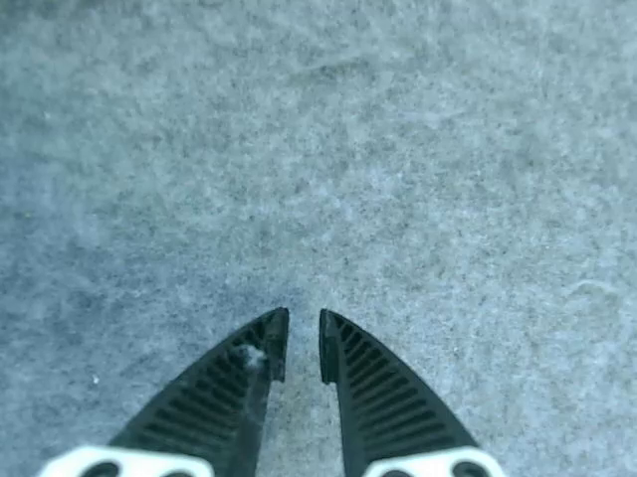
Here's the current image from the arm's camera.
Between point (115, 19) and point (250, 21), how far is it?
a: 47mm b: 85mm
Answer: a
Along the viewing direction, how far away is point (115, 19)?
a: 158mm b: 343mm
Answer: a
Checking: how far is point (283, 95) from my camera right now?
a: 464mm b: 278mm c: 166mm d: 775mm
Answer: c
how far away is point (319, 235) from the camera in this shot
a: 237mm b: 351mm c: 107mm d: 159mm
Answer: d
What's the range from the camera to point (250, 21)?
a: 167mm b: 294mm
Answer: a
